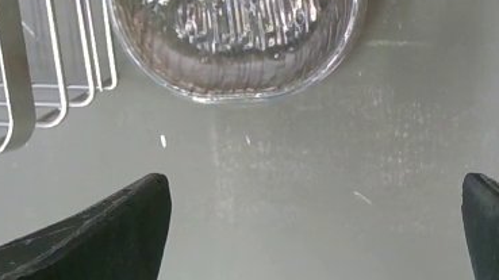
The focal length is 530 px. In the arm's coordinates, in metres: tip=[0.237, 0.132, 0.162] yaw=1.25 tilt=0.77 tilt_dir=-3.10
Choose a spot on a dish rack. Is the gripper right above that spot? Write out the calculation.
Dish rack: pixel (6, 34)
Spot straight below the gripper: (409, 108)
Gap right in the image ~ -0.157 m
Gap up in the image ~ 0.039 m
Image right, in the arm's axes = (cos(yaw), sin(yaw)) = (cos(1.25), sin(1.25)) = (0.315, 0.949)
Image up, in the arm's axes = (-sin(yaw), cos(yaw)) = (-0.949, 0.315)
Move = gap right * image right + gap up * image up = -0.157 * (0.315, 0.949) + 0.039 * (-0.949, 0.315) = (-0.086, -0.137) m
Goal = tip + move = (0.237, 0.132) + (-0.086, -0.137) = (0.151, -0.005) m
Length of the move = sqrt((-0.086)**2 + (-0.137)**2) = 0.162 m
Lined up (within 0.02 m)? 0.162 >= 0.02, so no
